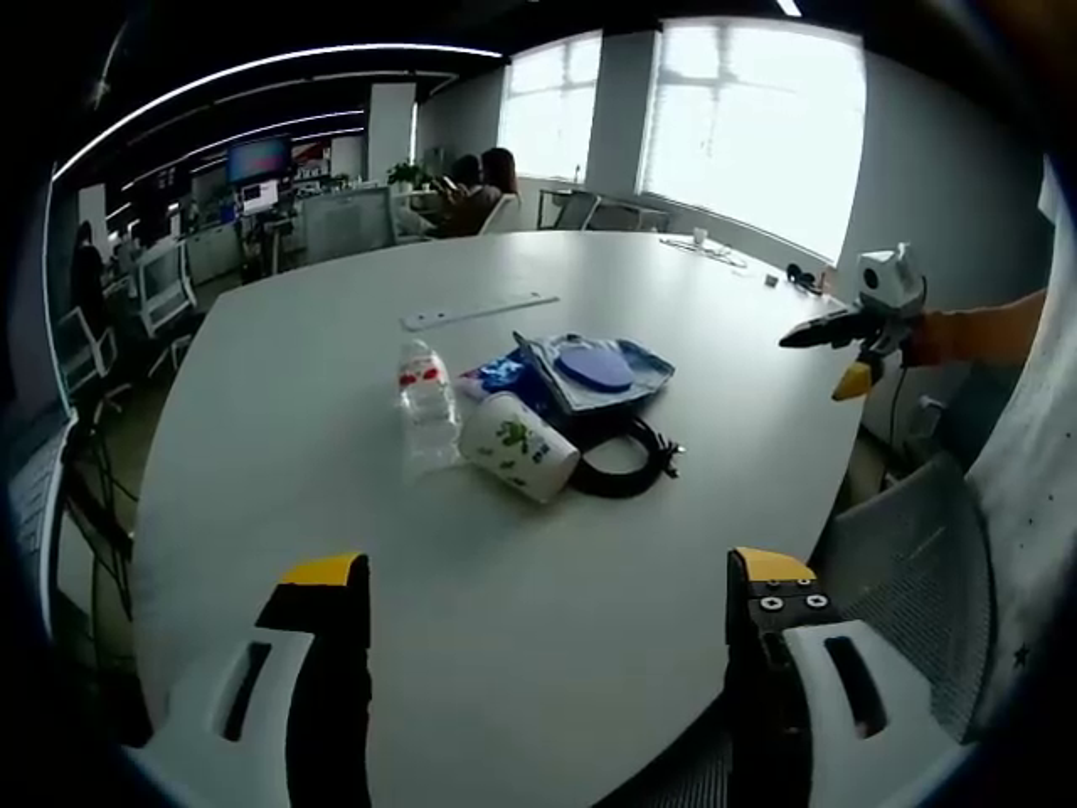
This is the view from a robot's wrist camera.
required jaw opening for the white paper cup @ <507, 438>: 2 inches
lens-to-round blue disc distance: 16 inches
the white paper cup @ <507, 438> real-world length: 4 inches
camera-to-white paper cup @ <507, 438> distance: 11 inches
